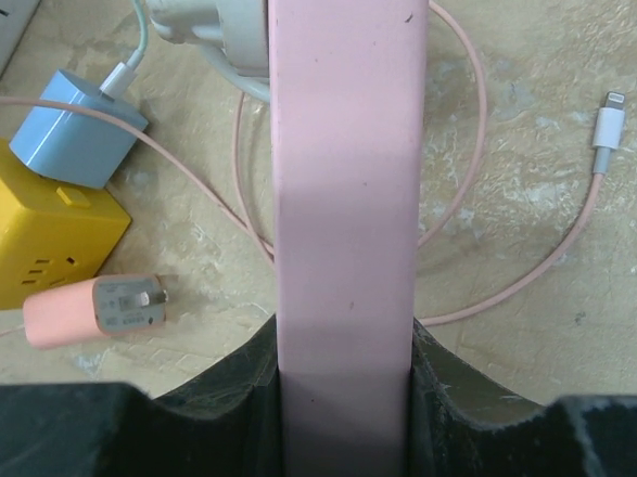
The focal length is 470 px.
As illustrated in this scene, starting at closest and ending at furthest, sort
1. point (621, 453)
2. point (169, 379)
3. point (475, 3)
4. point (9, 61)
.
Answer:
1. point (621, 453)
2. point (475, 3)
3. point (169, 379)
4. point (9, 61)

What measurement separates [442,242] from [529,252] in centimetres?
3.4

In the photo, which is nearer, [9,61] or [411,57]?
[411,57]

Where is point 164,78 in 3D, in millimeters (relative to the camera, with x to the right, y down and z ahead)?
(-80, -83, 250)

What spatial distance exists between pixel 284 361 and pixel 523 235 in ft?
0.400

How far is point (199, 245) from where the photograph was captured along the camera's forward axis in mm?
236

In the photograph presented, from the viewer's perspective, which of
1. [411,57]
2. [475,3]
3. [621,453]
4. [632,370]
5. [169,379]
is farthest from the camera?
[169,379]

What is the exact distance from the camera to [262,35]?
8.7 cm

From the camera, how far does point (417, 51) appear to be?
0.080 meters

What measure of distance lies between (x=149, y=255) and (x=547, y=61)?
20.5 centimetres

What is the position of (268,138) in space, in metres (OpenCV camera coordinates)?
(-0.023, -0.047, 0.224)

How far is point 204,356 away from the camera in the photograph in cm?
23.2

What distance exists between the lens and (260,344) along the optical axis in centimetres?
10.7

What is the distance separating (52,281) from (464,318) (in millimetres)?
195

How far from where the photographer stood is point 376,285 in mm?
89

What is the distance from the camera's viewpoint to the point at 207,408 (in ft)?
0.234

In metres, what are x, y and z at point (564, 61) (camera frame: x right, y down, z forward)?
(0.095, -0.068, 0.173)

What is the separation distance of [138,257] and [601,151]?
0.219 m

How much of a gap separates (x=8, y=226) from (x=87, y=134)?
0.051 m

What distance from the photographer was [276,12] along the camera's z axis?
3.10 inches

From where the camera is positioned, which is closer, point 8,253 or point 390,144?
point 390,144

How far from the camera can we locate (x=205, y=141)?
0.781ft

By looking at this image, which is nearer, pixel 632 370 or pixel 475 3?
pixel 632 370
